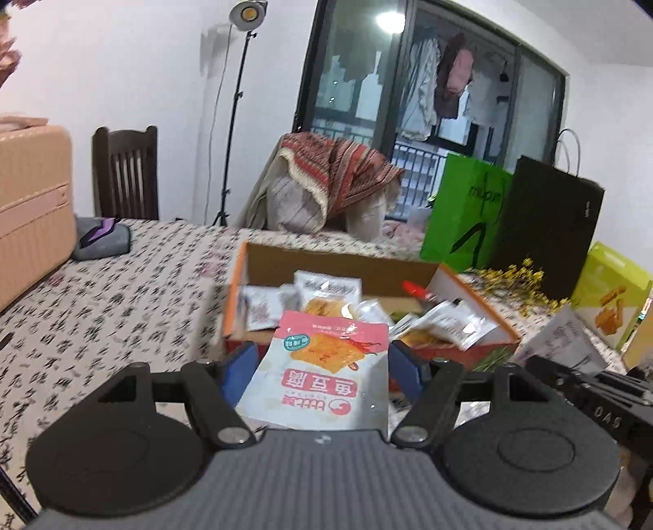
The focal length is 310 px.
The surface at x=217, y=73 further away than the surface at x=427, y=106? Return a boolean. false
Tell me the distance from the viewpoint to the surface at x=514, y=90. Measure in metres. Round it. roughly 1.9 m
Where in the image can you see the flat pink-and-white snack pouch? x=323, y=371
